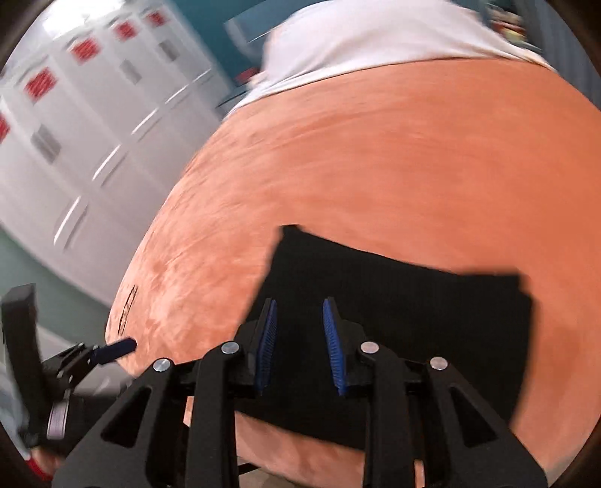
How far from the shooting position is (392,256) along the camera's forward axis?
25.8 cm

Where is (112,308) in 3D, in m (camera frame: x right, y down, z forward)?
(-0.540, 0.179, 0.484)

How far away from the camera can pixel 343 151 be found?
1.350 ft

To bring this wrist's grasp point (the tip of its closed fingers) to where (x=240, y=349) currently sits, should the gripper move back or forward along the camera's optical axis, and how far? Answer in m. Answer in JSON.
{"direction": "back", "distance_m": 0.050}

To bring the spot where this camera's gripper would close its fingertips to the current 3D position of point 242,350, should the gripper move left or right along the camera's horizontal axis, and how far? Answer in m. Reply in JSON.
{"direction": "left", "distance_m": 0.023}

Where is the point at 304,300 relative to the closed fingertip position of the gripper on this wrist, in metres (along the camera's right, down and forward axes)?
(0.005, 0.028, 0.143)

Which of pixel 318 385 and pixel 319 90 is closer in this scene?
pixel 318 385

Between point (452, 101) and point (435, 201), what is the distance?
1.146ft

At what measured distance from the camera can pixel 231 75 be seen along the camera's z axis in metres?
1.604

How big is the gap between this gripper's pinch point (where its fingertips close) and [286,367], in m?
0.141

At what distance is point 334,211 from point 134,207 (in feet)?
4.383

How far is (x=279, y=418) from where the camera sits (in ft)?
0.647

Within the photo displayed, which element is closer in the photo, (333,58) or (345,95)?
(345,95)

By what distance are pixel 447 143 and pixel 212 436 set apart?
1.489 ft

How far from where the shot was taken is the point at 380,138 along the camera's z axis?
0.389 m

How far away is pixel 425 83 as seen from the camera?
46.3 cm

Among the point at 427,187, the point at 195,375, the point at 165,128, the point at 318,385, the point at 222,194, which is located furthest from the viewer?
the point at 165,128

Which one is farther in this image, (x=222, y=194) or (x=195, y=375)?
(x=222, y=194)

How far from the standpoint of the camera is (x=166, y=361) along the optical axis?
0.068 m

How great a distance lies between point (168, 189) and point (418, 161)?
1.518m

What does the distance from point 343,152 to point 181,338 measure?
43.8 centimetres

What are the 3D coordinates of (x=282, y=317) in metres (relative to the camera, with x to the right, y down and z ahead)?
(-0.020, 0.085, 0.270)

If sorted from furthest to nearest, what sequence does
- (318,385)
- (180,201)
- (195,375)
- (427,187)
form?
(180,201) → (427,187) → (318,385) → (195,375)

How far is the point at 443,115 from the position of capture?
0.358m

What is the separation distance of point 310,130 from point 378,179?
279mm

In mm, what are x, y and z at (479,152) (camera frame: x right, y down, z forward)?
(301, -156, 273)

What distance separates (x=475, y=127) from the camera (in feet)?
1.000
